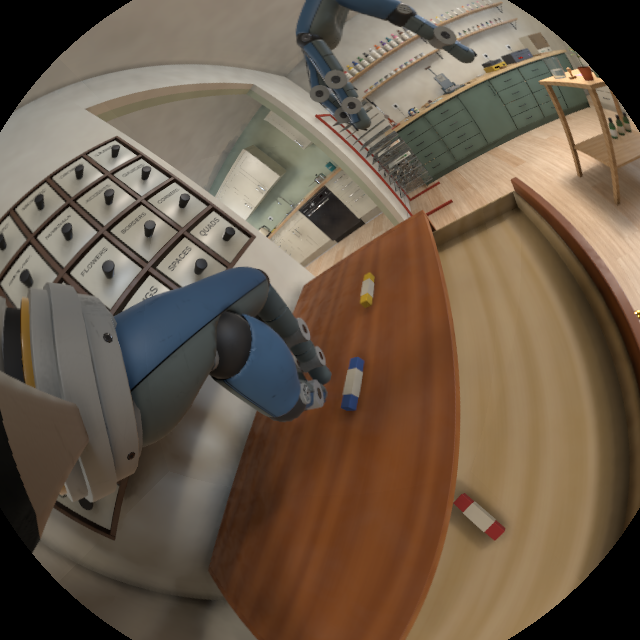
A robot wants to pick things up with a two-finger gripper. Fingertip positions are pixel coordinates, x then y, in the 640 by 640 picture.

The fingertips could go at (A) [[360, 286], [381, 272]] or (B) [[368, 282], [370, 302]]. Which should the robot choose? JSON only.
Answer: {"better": "A", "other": "too_narrow"}

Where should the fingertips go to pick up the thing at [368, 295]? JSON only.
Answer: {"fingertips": [[357, 297], [382, 286]]}

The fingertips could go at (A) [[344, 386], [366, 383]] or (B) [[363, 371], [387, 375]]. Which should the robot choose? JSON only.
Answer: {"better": "A", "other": "finger_hits_object"}

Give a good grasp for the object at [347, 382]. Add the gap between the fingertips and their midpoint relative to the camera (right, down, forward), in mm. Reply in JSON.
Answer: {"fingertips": [[340, 398], [370, 373]], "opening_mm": 53, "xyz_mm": [45, 85, 274]}

